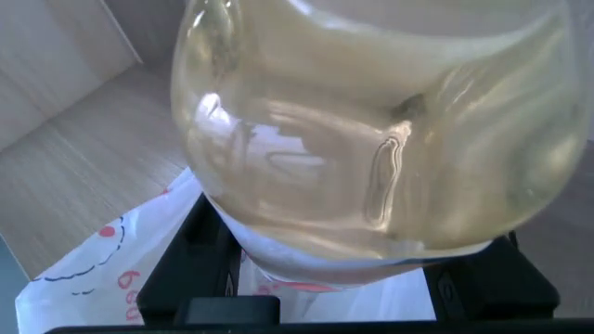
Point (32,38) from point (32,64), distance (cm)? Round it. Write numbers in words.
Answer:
four centimetres
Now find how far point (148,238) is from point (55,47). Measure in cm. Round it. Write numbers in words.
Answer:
forty-six centimetres
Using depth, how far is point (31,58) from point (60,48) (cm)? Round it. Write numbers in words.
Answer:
five centimetres
